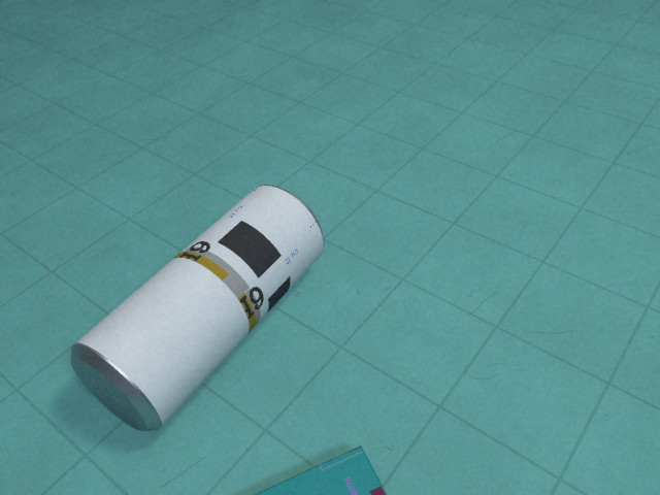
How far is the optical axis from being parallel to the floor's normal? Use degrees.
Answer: 46°
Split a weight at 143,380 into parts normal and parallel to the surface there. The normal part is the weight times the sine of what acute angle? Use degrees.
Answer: 41°
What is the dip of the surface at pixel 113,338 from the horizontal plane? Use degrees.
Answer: 1°
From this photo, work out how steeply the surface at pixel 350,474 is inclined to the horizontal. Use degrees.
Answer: 0°
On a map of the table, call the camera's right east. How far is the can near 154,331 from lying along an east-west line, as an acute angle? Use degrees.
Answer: 56°
